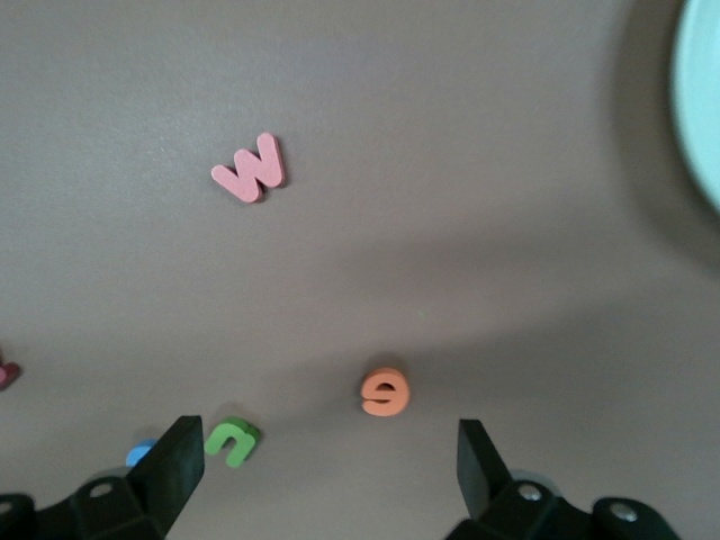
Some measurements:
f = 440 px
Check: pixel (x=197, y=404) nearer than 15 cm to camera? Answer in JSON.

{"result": false}

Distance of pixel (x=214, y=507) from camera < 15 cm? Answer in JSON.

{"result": false}

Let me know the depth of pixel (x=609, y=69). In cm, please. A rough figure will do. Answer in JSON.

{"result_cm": 21}

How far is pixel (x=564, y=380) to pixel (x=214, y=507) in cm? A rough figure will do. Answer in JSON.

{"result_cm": 22}

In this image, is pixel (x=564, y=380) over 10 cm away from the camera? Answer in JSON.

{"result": true}

